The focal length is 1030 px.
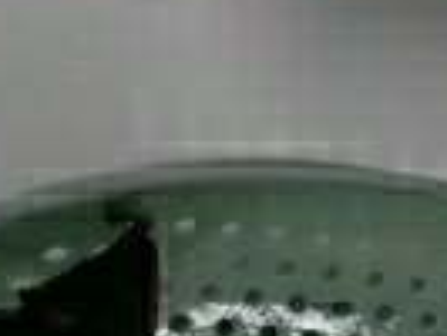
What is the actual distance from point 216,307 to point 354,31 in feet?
0.215

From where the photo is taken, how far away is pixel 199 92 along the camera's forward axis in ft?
0.702

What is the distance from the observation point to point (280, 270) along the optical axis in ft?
0.700

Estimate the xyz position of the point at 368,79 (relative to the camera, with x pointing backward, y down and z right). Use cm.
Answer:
(-22.4, -1.9, 3.1)

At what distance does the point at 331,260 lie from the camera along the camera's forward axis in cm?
21.4

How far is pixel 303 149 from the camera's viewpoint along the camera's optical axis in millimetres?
222

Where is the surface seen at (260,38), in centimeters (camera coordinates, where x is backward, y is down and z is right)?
(-21.6, -2.7, 0.8)

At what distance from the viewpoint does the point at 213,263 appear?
0.698 feet

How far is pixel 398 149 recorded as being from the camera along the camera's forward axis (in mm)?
226

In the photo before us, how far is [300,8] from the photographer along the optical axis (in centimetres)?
21.8

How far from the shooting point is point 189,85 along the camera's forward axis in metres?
0.213

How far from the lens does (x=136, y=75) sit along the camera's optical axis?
0.211 metres

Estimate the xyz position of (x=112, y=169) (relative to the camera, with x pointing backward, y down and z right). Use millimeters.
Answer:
(-214, 0, -23)

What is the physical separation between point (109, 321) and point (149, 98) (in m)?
0.095
